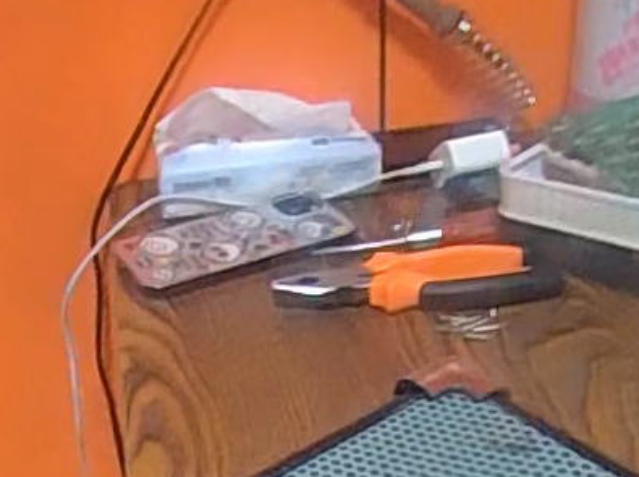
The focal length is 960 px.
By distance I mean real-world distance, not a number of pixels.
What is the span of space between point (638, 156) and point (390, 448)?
0.917ft

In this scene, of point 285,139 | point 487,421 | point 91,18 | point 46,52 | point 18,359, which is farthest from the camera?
point 18,359

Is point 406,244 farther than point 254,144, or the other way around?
point 254,144

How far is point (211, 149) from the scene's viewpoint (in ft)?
2.114

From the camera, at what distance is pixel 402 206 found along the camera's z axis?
65.7 centimetres

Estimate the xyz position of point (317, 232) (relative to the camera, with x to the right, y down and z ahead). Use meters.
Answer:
(-0.001, -0.004, 0.589)

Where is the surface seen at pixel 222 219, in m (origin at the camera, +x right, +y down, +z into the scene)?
(-0.063, -0.013, 0.625)

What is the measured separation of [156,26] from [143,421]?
19.0 centimetres

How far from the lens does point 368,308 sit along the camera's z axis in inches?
20.71

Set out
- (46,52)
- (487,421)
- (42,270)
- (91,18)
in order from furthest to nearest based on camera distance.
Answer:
(42,270) → (46,52) → (91,18) → (487,421)

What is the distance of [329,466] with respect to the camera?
0.278 metres

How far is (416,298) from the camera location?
0.521m

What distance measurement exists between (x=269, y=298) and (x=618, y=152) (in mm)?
198

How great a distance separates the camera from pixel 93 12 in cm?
49.7

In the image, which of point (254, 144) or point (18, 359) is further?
point (18, 359)

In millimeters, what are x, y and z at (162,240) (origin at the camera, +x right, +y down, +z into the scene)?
(-100, 1, 609)

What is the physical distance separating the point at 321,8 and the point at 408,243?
0.705 feet

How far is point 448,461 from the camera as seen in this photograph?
10.94 inches

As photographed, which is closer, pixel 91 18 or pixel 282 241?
pixel 91 18

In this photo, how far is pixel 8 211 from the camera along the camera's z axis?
28.68 inches

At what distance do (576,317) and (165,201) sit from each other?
276mm

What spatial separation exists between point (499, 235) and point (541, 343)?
0.078 metres

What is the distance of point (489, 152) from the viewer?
2.007ft
